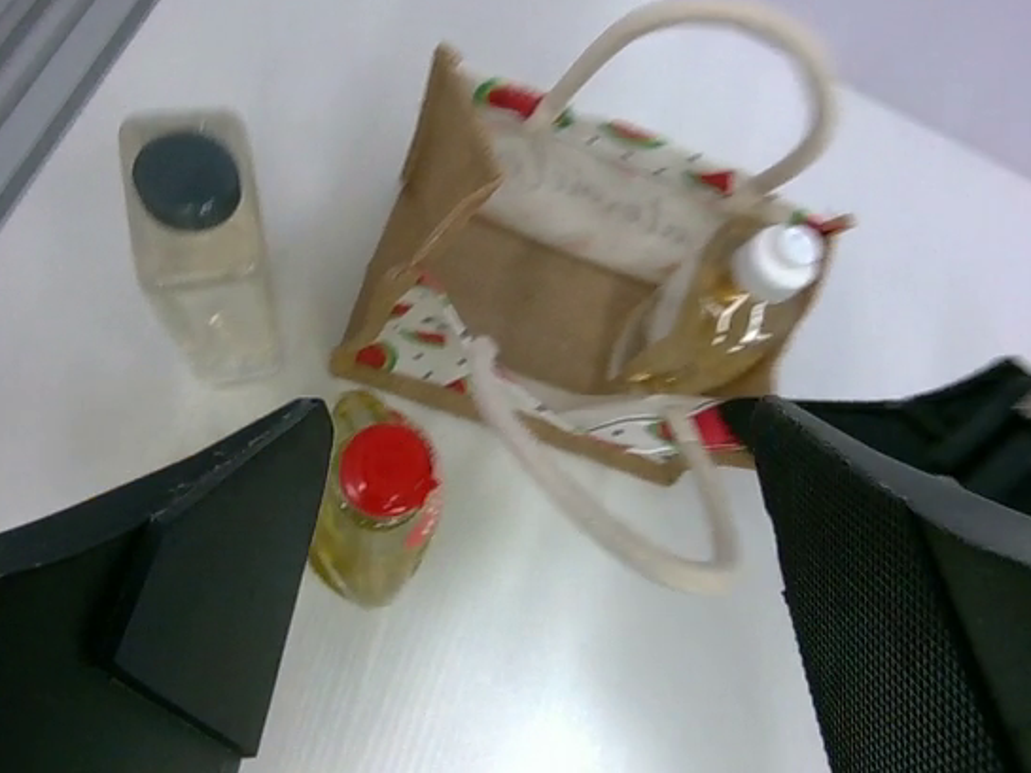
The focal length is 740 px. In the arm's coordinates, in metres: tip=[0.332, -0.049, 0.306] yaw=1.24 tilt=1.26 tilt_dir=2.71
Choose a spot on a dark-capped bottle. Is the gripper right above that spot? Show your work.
Dark-capped bottle: pixel (197, 244)
Where the gripper would land: (445, 486)
Offset right in the picture ~ -0.092 m
Offset up in the picture ~ 0.088 m
Picture right, in the arm's axes = (cos(yaw), sin(yaw)) = (cos(1.24), sin(1.24)) = (0.325, 0.946)
Picture up, in the arm's axes = (-sin(yaw), cos(yaw)) = (-0.946, 0.325)
Move = offset right * picture right + offset up * picture up = -0.092 * (0.325, 0.946) + 0.088 * (-0.946, 0.325) = (-0.113, -0.058) m
Goal = tip + move = (0.332, -0.049) + (-0.113, -0.058) = (0.219, -0.107) m
Distance to move = sqrt((-0.113)**2 + (-0.058)**2) = 0.127 m
Lined up (within 0.02 m)? 0.127 >= 0.02, so no
